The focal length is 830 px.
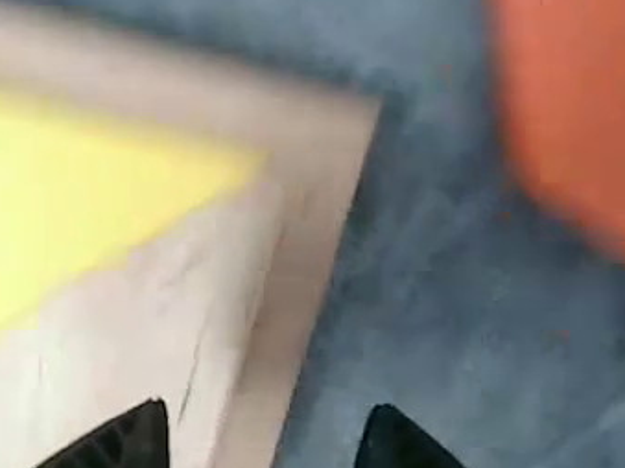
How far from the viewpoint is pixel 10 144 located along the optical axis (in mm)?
128

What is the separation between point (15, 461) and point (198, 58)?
0.080 m

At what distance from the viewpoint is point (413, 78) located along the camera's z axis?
137mm

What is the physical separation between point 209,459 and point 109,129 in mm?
62

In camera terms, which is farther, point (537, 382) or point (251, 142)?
point (537, 382)

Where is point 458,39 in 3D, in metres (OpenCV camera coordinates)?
(0.022, -0.030, 0.136)

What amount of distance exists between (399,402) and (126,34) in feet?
0.259

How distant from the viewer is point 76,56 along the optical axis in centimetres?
12.6

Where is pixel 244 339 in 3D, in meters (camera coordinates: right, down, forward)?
(-0.012, 0.018, 0.141)

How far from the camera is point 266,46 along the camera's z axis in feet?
0.438

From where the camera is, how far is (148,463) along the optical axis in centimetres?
11.2

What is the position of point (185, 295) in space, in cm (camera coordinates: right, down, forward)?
(-2.1, 1.0, 13.9)

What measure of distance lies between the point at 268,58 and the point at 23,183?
1.72 inches

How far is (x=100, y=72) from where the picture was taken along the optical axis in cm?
12.8

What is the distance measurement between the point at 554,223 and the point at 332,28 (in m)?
0.050

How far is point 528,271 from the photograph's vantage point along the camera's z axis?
0.147 m

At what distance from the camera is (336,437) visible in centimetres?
15.2

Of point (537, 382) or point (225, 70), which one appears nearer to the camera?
point (225, 70)

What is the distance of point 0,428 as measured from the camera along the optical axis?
0.145 m
